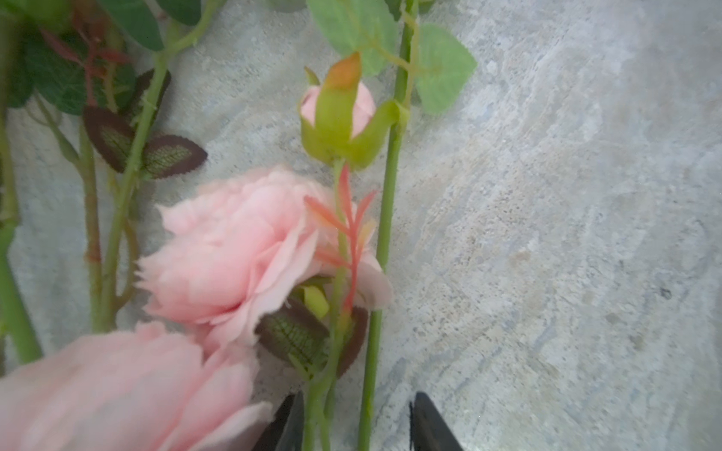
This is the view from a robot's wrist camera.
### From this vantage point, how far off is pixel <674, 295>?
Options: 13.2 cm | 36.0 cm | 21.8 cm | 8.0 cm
13.2 cm

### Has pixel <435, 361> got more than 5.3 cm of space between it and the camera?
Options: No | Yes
Yes

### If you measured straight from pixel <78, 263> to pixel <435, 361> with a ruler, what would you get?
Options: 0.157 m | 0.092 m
0.157 m

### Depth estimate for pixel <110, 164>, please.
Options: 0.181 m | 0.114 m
0.114 m

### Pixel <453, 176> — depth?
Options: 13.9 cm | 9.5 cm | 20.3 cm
13.9 cm

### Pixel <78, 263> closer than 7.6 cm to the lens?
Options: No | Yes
No

